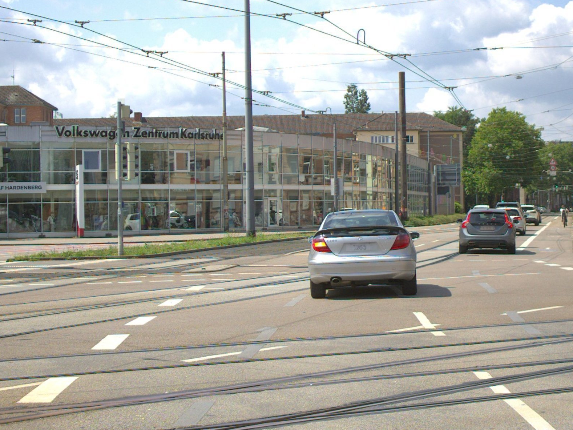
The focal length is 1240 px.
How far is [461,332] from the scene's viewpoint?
14.1m

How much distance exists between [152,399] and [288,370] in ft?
5.78

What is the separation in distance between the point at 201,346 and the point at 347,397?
13.7 feet

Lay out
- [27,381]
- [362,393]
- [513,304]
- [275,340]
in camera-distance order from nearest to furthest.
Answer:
[362,393], [27,381], [275,340], [513,304]

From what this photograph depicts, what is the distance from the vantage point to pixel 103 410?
9027 mm

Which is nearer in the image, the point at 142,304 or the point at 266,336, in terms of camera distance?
the point at 266,336

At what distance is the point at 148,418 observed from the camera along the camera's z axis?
28.4ft

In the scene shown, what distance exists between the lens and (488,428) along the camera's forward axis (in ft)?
26.3

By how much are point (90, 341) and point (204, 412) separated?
522 centimetres

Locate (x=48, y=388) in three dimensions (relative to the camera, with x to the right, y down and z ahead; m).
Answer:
(-1.93, 1.40, 10.12)

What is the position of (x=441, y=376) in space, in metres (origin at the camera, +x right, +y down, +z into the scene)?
(1.32, 1.37, 10.64)

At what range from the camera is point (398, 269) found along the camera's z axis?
1865 cm

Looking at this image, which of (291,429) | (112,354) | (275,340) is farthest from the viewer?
(275,340)

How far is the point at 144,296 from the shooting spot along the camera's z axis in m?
20.9

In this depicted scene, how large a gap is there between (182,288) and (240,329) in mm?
8013

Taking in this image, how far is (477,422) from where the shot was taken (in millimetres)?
8222

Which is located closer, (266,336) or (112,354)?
(112,354)

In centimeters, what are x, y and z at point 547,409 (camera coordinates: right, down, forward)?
(182, 135, 870)

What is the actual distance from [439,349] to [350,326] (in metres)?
2.71

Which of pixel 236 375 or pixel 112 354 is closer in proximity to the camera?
pixel 236 375

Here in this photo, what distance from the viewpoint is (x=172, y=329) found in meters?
14.8

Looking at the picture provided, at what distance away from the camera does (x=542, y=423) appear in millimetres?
8152

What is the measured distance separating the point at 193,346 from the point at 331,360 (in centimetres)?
214
